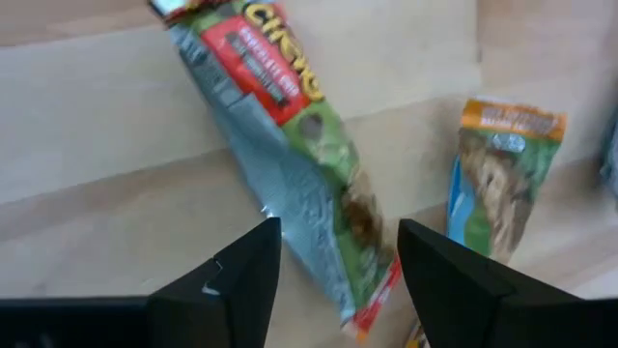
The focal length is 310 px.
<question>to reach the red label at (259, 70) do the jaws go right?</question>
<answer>No.</answer>
